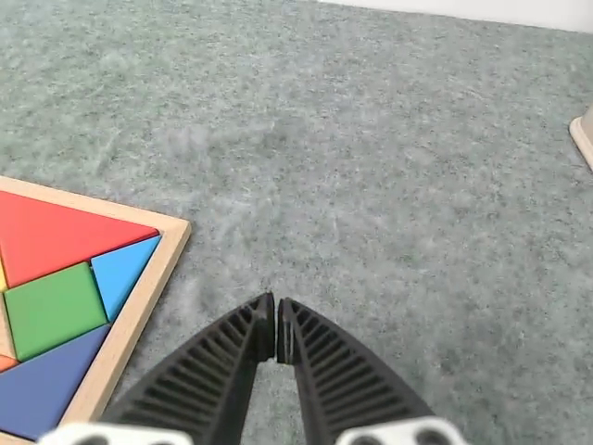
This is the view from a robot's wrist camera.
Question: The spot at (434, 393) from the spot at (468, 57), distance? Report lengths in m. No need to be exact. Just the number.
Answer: 0.27

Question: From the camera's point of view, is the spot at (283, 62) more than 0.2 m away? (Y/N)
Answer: Y.

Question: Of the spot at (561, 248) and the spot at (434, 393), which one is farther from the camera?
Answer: spot at (561, 248)

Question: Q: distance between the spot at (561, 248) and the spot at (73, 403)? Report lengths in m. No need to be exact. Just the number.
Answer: 0.26

